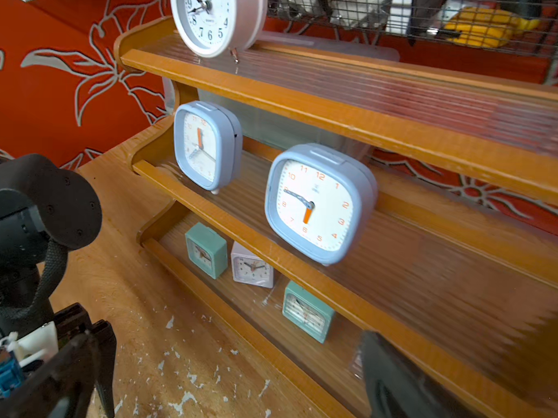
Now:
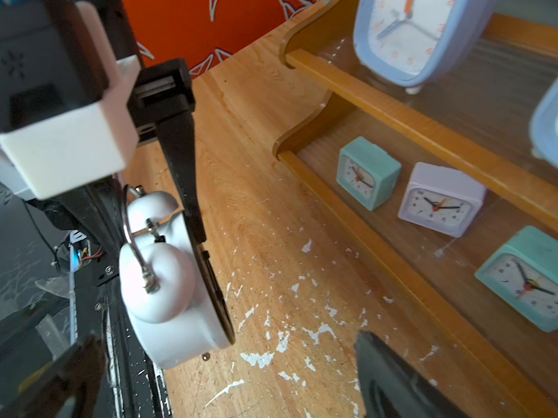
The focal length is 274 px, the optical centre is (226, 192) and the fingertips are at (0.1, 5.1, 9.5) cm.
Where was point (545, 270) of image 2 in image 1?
[307, 300]
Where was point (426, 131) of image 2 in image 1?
[221, 220]
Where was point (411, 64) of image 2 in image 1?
[210, 175]
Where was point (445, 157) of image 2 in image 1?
[233, 237]
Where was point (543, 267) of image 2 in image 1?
[305, 298]
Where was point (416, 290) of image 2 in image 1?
[249, 337]
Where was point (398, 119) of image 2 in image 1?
[205, 213]
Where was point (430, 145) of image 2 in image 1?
[224, 229]
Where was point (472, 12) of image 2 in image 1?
[227, 151]
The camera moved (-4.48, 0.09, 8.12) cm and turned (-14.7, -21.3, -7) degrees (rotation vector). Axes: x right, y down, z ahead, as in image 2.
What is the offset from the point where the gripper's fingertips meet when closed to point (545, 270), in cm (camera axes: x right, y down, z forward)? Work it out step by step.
In image 1: (307, 300)
Lens distortion: small
Without the rotation = (307, 300) rotated by (14.7, 21.3, 7) degrees = (414, 253)
Disparity in x = 414 - 545 = -131 px
Pixels from centre = 414 - 226 = 188 px
Depth = (focal length · move right - pixels from centre · move ahead) / disparity = (274 · (-4.48) - 188 · 8.12) / (-131) = (-1227.52 - 1526.56) / (-131) = -2754.08 / (-131) = 21.0 cm
Right of the camera ≈ 24.5 cm
Down from the camera ≈ 5.6 cm
From the fingertips = (right, down, depth) - fingertips = (24.5, 5.6, 21.0) - (0.1, 5.1, 9.5) = (24.4, 0.5, 11.5) cm
If I closed now, would that point be between the fingertips? no
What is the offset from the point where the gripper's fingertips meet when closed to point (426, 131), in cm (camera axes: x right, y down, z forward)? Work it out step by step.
In image 1: (221, 220)
Lens distortion: small
Without the rotation = (221, 220) rotated by (14.7, 21.3, 7) degrees = (329, 154)
Disparity in x = 329 - 426 = -97 px
Pixels from centre = 329 - 226 = 103 px
Depth = (focal length · move right - pixels from centre · move ahead) / disparity = (274 · (-4.48) - 103 · 8.12) / (-97) = (-1227.52 - 836.36) / (-97) = -2063.88 / (-97) = 21.3 cm
Right of the camera ≈ 15.6 cm
Down from the camera ≈ -4.4 cm
From the fingertips = (right, down, depth) - fingertips = (15.6, -4.4, 21.3) - (0.1, 5.1, 9.5) = (15.5, -9.5, 11.8) cm
If I closed now, would that point be between the fingertips? no
